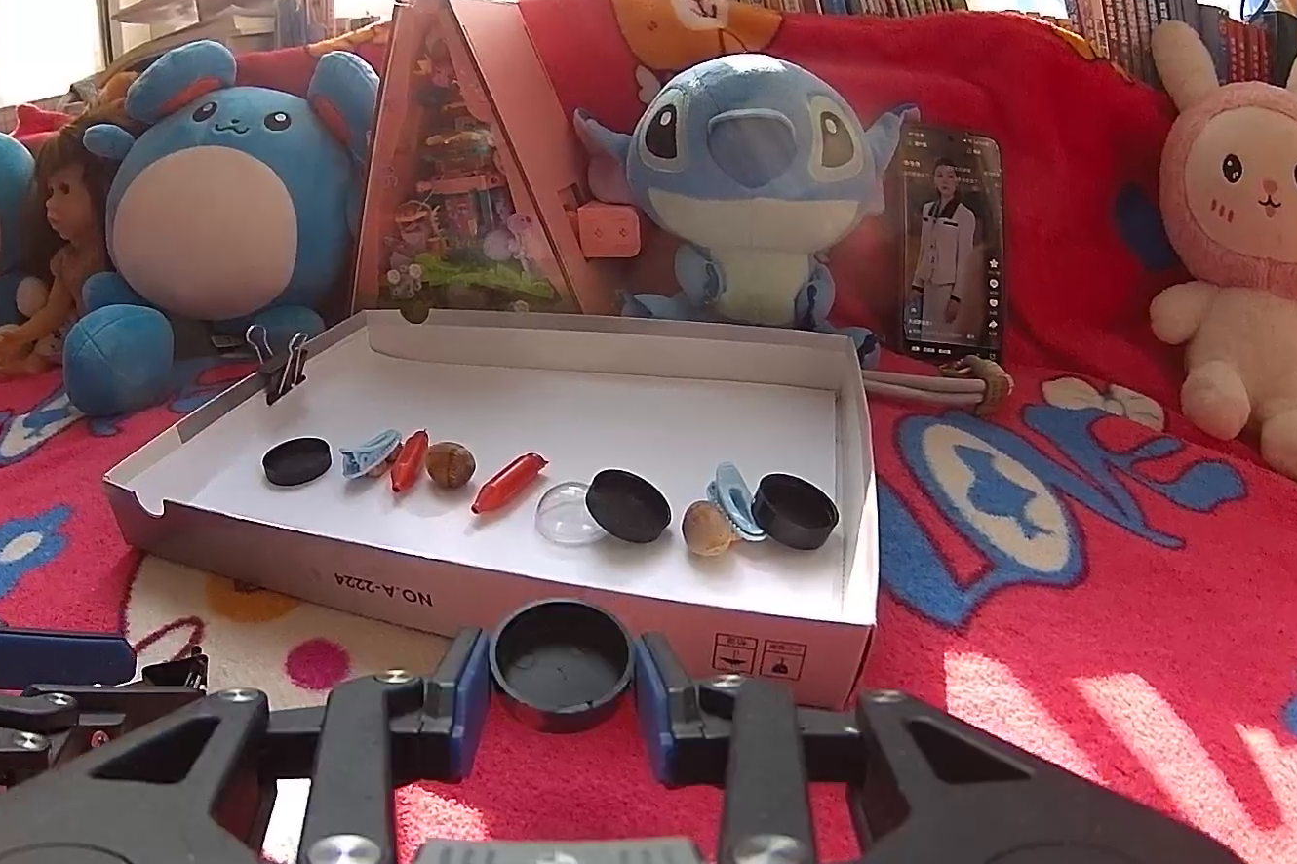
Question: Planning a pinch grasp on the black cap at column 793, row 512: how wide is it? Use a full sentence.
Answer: To grasp the black cap at column 793, row 512, the gripper must open about 3.3 centimeters.

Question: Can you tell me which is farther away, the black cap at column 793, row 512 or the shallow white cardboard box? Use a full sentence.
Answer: Comparing the shallow white cardboard box and the black cap at column 793, row 512, the more distant object is the shallow white cardboard box.

